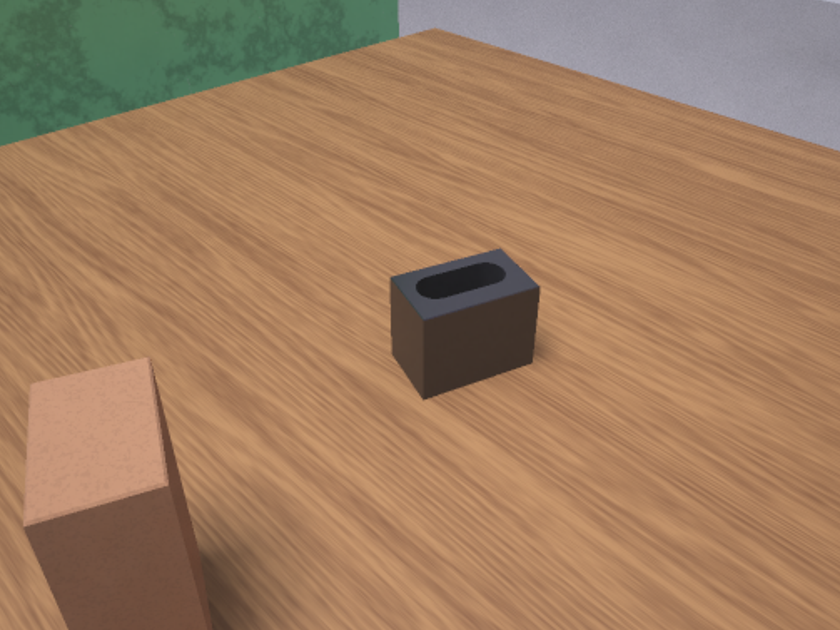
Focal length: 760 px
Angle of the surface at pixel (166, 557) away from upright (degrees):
0
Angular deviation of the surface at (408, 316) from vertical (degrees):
1
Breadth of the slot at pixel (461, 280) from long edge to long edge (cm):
2
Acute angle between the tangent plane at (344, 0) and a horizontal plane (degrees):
90
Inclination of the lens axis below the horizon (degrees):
37
